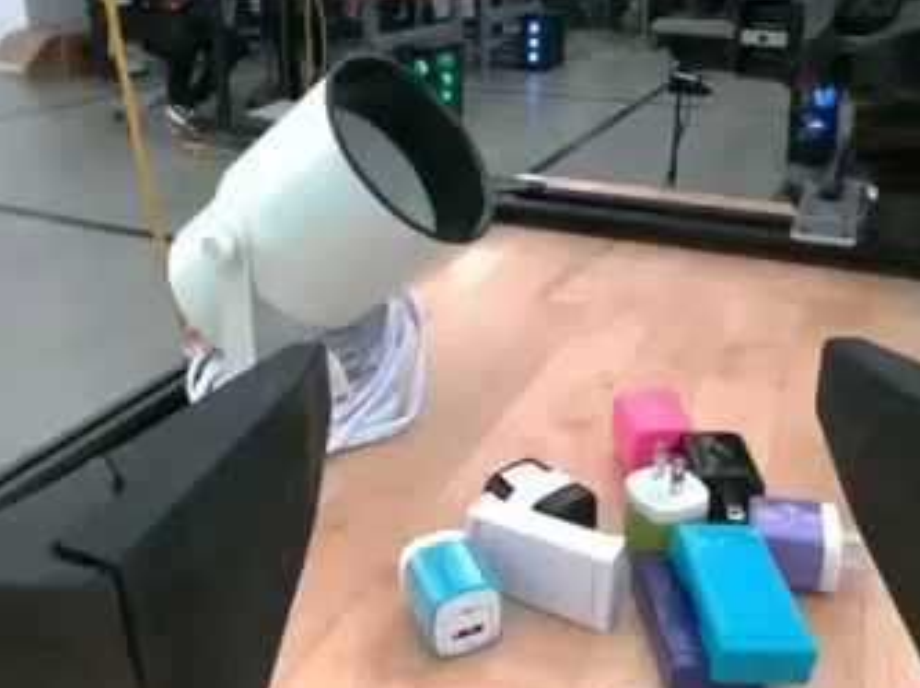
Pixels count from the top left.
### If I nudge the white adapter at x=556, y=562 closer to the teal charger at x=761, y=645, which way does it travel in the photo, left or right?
Right

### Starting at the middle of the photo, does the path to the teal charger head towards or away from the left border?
Away from

